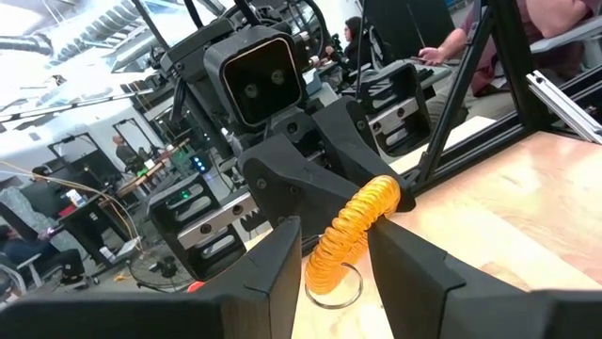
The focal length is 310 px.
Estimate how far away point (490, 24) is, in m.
0.479
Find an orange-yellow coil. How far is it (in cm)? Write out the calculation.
Pixel: (341, 248)
Opposite edges: (308, 288), (393, 179)
Size in the image = √((393 − 308)² + (288 − 179)²) = 138 px
Physical size ≈ 4.9 cm
Depth = focal length × physical size / size in the image = 310 × 4.9 / 138 = 11.0 cm
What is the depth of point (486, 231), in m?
0.412
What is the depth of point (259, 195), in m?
0.167
